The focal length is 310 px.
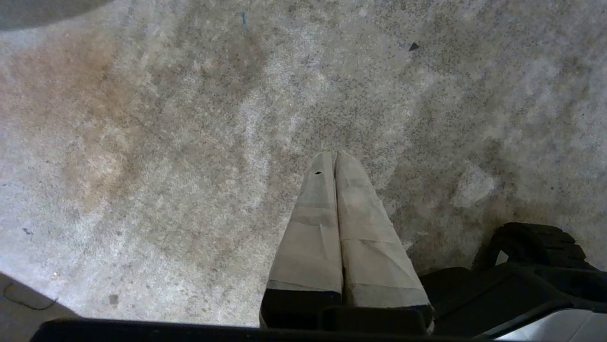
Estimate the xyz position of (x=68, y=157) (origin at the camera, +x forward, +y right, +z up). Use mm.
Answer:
(502, -383, 30)

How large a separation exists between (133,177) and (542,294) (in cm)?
55.9

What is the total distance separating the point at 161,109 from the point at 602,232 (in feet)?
2.429

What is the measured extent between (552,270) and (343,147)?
29.5 cm

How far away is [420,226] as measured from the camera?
0.510 metres

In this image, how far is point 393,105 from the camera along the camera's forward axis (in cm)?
46.4

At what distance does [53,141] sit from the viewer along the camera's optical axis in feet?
1.628

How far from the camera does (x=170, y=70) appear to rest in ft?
1.515

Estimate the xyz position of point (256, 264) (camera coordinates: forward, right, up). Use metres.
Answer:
(0.535, -0.080, -0.154)

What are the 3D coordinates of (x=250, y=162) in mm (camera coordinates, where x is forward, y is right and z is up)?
(492, -84, 21)

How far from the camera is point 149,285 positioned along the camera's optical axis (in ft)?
1.817

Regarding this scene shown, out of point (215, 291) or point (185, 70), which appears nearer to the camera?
point (185, 70)

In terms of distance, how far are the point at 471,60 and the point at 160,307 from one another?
66.5 cm

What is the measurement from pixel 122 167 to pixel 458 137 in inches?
21.29

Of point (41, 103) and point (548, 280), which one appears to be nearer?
point (548, 280)

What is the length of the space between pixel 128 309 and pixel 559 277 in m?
0.661

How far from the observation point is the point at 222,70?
459 mm

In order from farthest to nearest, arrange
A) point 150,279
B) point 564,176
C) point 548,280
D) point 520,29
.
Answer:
point 150,279, point 564,176, point 520,29, point 548,280

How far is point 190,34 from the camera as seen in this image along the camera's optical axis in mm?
449

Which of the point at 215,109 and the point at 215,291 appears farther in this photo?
the point at 215,291

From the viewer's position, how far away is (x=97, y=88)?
47.2 cm

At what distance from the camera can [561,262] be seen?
1.253ft

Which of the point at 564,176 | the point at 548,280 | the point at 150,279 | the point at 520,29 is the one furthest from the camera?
the point at 150,279
